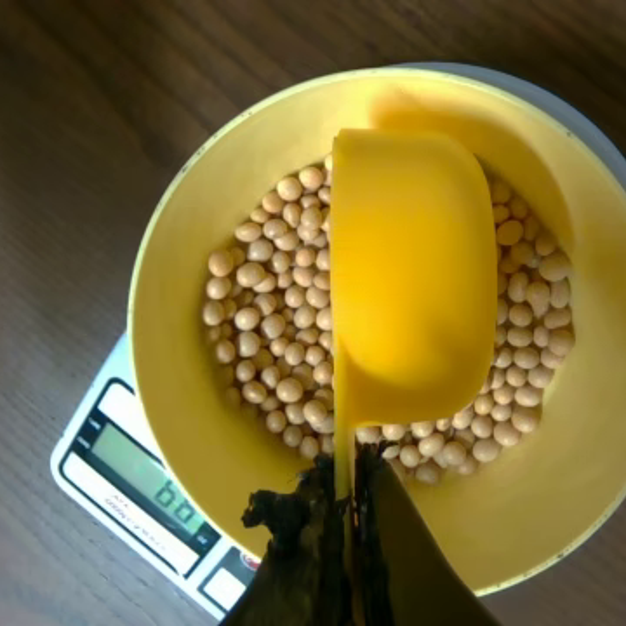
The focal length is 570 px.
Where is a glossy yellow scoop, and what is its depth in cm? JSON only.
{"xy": [412, 226], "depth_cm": 10.1}
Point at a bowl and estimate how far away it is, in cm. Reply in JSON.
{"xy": [508, 515], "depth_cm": 14.1}
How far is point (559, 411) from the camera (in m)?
0.149
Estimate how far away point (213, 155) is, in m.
0.130
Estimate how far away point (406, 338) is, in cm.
9.9
